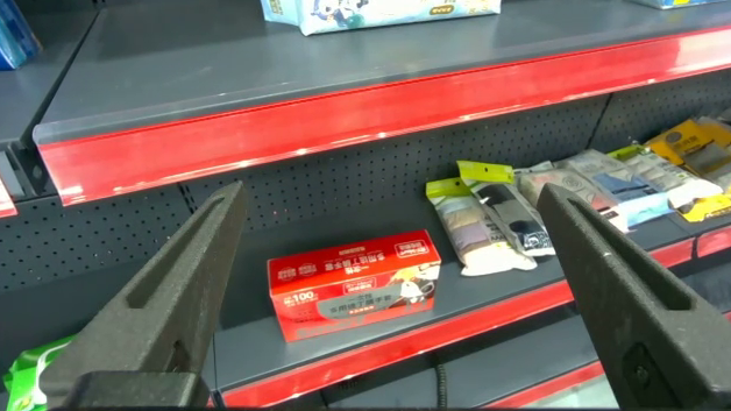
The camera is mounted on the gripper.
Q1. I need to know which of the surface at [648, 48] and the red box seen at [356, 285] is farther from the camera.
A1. red box seen at [356, 285]

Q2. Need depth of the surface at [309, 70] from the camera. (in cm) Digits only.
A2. 29.3

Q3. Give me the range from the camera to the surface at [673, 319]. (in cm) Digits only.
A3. 7.6

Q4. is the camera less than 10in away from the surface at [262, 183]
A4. no

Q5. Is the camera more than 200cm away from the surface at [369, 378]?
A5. no

